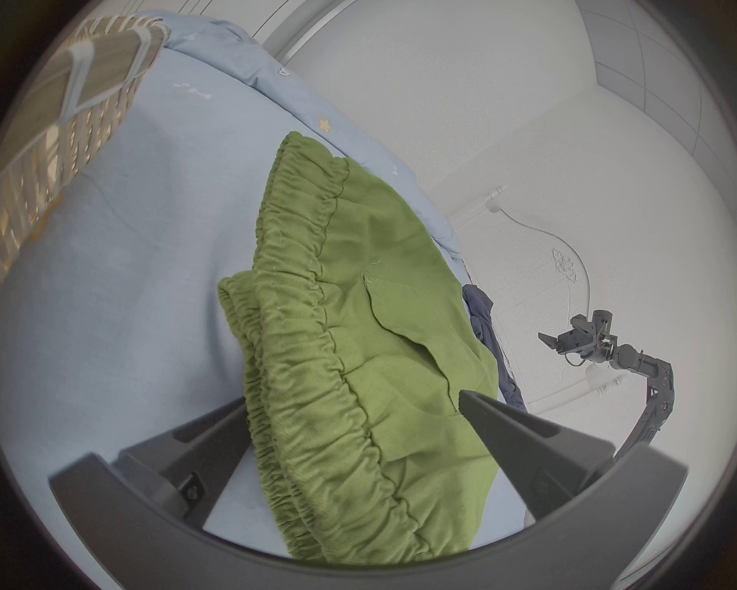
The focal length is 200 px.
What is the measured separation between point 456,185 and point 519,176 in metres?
0.54

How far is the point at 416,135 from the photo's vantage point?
1254 millimetres

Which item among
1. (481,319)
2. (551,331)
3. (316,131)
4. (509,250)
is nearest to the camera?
(316,131)

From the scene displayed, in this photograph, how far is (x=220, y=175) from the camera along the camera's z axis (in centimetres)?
10.7

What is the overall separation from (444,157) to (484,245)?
0.90 m

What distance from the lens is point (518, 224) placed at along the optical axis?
105.7cm

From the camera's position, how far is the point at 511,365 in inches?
36.32

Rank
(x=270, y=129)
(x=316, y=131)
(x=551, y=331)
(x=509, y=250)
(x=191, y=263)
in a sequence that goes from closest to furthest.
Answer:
1. (x=191, y=263)
2. (x=270, y=129)
3. (x=316, y=131)
4. (x=551, y=331)
5. (x=509, y=250)

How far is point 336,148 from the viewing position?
386 millimetres

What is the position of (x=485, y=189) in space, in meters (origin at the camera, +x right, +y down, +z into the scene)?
(0.906, -0.820, 1.295)

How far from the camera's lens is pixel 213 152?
109 mm

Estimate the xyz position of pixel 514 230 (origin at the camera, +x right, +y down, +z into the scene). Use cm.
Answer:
(94.0, -41.8, 106.5)

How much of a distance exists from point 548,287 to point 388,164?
1.07 metres

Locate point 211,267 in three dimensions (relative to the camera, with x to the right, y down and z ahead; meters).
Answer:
(-0.076, -0.014, 0.081)

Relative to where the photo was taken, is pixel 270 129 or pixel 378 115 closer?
pixel 270 129

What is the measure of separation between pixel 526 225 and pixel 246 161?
145.7 centimetres

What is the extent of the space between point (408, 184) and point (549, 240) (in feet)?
3.29

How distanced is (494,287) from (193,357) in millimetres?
1332

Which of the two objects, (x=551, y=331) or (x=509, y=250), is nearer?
(x=551, y=331)

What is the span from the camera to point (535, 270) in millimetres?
942

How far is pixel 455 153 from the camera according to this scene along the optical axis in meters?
1.42

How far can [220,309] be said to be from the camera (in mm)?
76
